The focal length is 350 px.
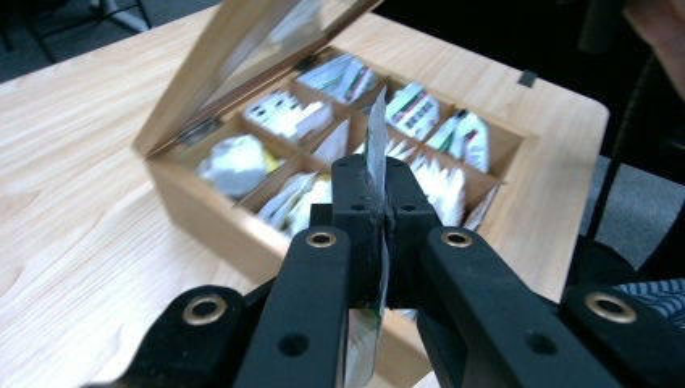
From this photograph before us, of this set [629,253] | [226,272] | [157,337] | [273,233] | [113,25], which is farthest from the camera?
[113,25]

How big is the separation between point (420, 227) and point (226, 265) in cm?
22.8

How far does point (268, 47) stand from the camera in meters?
0.23

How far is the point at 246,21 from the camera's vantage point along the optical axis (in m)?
0.15

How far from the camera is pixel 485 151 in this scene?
0.31 meters

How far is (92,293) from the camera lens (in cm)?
25.4

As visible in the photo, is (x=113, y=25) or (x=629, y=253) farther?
(x=113, y=25)

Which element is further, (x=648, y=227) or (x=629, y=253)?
(x=648, y=227)

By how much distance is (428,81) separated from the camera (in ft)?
1.60

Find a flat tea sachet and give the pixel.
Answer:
(372, 152)

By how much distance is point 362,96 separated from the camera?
32.4 cm

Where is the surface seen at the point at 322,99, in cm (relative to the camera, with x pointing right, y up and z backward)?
(-1.8, 8.6, -31.7)

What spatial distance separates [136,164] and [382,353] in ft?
0.93

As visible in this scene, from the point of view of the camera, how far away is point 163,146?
25.2cm

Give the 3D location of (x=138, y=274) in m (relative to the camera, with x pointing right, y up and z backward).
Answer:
(-0.156, -0.061, -0.266)

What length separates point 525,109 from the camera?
466 millimetres

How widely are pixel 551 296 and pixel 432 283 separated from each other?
0.904 ft

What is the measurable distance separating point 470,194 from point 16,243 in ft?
1.18
